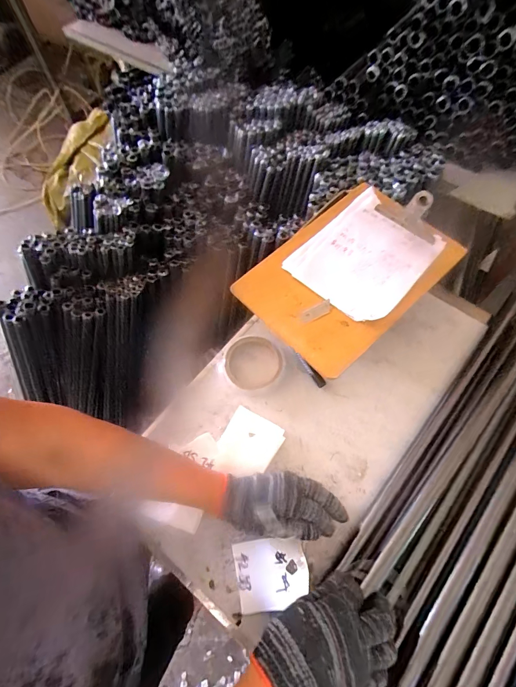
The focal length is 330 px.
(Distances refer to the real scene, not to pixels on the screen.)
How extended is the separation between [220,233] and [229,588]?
0.66m

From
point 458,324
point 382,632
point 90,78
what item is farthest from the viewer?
point 90,78

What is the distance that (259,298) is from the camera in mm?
457

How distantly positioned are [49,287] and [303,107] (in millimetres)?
641

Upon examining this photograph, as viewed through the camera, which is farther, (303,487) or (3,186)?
(3,186)

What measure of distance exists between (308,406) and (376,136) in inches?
22.44

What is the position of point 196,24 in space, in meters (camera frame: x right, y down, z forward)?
(-0.141, -0.721, 0.798)

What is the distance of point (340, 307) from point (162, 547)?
39.2cm

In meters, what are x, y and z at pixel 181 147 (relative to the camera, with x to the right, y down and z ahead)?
(-0.180, -0.453, 0.801)

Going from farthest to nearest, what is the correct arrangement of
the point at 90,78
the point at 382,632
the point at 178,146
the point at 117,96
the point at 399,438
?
1. the point at 90,78
2. the point at 117,96
3. the point at 178,146
4. the point at 399,438
5. the point at 382,632

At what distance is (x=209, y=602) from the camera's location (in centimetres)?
39.7

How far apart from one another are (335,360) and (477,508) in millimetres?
267

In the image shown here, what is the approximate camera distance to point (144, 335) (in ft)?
2.29

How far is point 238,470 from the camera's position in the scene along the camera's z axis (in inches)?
18.57

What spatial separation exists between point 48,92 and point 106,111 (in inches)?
31.77

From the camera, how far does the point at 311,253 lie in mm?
479

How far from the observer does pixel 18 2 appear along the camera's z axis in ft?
5.01

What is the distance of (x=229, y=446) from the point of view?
47.6cm

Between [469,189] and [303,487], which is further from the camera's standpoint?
[469,189]

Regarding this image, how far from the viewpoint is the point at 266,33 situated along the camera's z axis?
769mm

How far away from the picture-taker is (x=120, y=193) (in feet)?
2.51

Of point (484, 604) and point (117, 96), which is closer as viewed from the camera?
point (484, 604)

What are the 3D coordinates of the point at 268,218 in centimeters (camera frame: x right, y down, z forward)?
(2.2, -27.3, 75.6)
